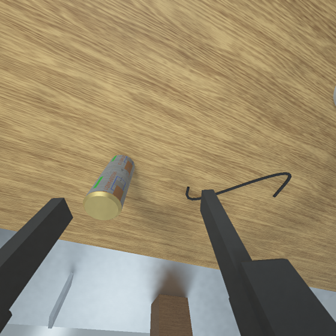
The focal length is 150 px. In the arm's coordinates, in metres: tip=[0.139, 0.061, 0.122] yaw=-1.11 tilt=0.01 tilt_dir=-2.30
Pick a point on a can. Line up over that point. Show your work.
Can: at (110, 189)
Where the gripper would land: (150, 133)
Offset right in the picture ≈ -0.054 m
Offset up in the picture ≈ -0.043 m
Picture right, in the arm's axes = (cos(yaw), sin(yaw)) = (cos(-1.11), sin(-1.11)) = (0.445, -0.896)
Picture up, in the arm's axes = (-sin(yaw), cos(yaw)) = (0.896, 0.445)
Move = offset right · picture right + offset up · picture up = -0.054 · (0.445, -0.896) + (-0.043) · (0.896, 0.445) = (-0.063, 0.029) m
Target = tip + move = (0.139, 0.061) + (-0.063, 0.029) = (0.076, 0.090) m
Length of the move = √((-0.063)² + 0.029²) = 0.069 m
Lined up before the move (within 0.02 m)? 0.069 ≥ 0.02, so no
